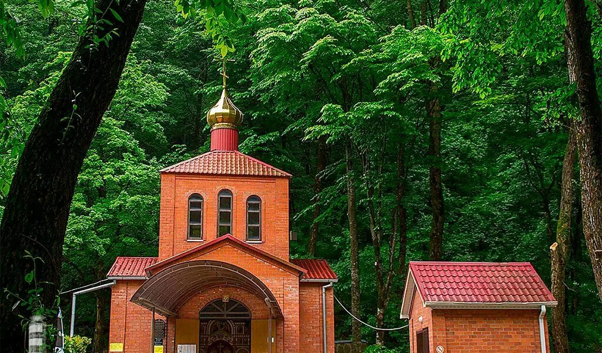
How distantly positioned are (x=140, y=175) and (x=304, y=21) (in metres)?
8.73

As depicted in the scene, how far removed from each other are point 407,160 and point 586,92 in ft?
47.2

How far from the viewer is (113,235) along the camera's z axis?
24.8m

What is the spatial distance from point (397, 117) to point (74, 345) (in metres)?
11.4

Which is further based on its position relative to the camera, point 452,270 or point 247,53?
point 247,53

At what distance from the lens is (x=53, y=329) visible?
4.40m

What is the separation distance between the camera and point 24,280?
14.1ft

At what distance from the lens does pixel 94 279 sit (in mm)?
26047

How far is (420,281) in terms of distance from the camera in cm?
1315

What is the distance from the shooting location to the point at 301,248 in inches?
1099

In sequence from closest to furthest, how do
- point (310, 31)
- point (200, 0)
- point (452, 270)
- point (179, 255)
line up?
point (200, 0) → point (452, 270) → point (179, 255) → point (310, 31)

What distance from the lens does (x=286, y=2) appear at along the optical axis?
86.3ft

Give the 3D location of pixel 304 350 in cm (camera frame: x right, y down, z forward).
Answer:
(10, 540, 2002)

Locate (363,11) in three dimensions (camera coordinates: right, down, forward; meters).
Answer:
(2.38, -6.27, 24.55)

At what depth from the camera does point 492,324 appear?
1283 centimetres

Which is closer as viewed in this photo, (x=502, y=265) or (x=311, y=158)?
(x=502, y=265)

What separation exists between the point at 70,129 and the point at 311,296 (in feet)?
54.0

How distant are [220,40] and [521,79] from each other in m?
15.7

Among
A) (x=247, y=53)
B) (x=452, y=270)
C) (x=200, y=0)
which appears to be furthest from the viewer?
(x=247, y=53)

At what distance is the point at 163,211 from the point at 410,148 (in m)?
8.99

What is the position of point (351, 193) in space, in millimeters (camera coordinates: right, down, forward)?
(1791, 597, 23016)

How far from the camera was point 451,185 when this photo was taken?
27078 mm

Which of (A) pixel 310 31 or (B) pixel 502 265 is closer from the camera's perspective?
(B) pixel 502 265
